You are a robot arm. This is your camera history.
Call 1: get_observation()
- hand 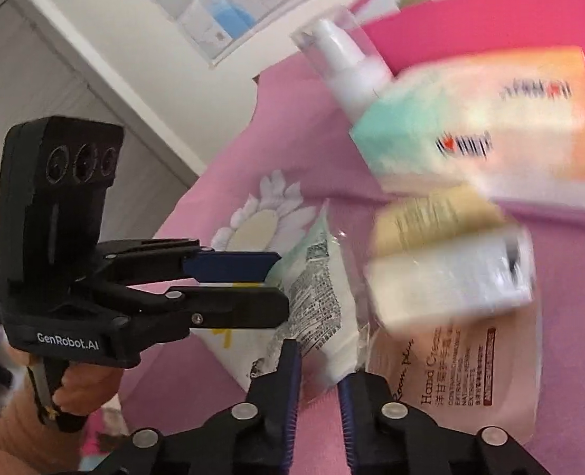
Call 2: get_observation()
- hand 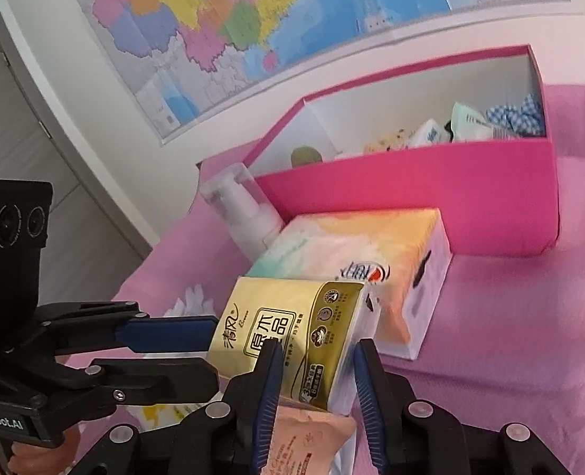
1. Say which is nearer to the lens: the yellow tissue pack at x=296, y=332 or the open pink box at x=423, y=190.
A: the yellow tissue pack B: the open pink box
A
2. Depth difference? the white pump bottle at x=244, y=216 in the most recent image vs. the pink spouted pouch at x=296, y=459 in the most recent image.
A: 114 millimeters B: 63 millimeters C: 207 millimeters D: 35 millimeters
A
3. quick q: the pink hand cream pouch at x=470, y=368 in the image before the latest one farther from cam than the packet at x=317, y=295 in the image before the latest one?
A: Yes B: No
B
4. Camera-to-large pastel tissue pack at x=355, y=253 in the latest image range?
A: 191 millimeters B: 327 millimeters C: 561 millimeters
A
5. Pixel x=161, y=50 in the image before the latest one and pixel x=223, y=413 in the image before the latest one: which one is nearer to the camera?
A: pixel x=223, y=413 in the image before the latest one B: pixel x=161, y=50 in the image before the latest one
A
